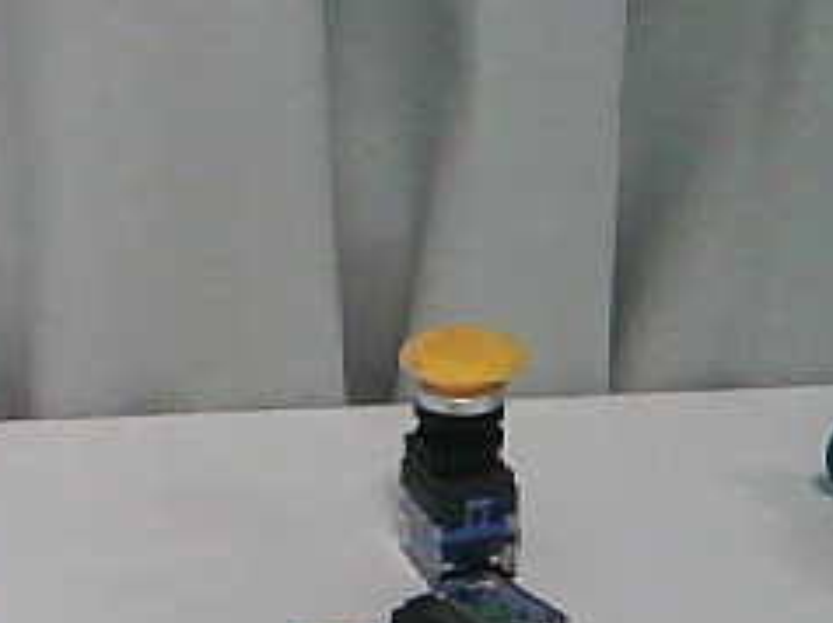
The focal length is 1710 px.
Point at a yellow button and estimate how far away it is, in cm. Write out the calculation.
Position in the image: (453, 358)
Opposite edges: (400, 362), (523, 362)
Span in pixels = 523 - 400 = 123 px
Real span ≈ 3.8 cm
Distance from the camera = focal length * real span / span in pixels = 1710 * 3.8 / 123 = 52.8 cm
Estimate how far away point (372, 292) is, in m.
0.673
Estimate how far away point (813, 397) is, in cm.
67.4
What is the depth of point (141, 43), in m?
0.611
